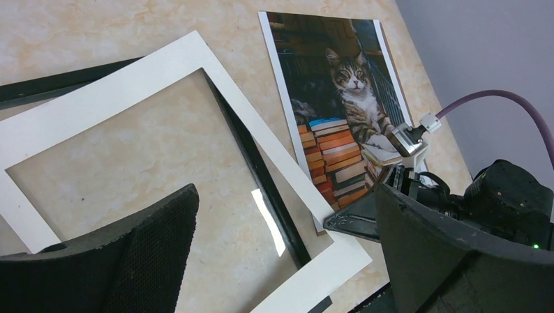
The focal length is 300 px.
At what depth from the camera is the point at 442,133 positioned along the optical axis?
67.6 centimetres

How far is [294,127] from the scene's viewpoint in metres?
0.508

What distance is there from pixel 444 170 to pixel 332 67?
1.113ft

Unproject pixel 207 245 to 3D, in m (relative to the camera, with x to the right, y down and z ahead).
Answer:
(-0.093, 0.119, 0.407)

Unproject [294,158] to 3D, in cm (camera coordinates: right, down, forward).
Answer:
(2.8, 0.3, 49.6)

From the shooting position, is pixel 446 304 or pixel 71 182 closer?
pixel 446 304

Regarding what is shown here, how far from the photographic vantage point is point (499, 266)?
5.9 cm

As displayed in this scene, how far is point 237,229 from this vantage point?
42.9 cm

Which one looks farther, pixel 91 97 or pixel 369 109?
pixel 369 109

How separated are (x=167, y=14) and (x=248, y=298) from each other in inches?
17.01

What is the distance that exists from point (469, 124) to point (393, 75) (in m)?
0.236

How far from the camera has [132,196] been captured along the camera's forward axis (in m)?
0.383

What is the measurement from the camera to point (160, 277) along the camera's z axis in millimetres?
106

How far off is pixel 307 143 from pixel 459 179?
39.8 cm

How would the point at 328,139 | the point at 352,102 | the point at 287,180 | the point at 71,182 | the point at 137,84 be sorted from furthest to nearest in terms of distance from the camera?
the point at 352,102, the point at 328,139, the point at 287,180, the point at 137,84, the point at 71,182

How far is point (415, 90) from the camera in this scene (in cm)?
67.0

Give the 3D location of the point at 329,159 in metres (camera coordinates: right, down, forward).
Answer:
(0.092, 0.006, 0.524)

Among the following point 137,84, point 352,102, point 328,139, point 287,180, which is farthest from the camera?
point 352,102

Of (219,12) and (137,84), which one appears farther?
(219,12)

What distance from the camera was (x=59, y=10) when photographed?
0.398 meters

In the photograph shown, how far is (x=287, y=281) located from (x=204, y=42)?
1.239 feet

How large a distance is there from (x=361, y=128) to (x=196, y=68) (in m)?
0.316

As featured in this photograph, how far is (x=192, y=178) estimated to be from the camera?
41.9 cm
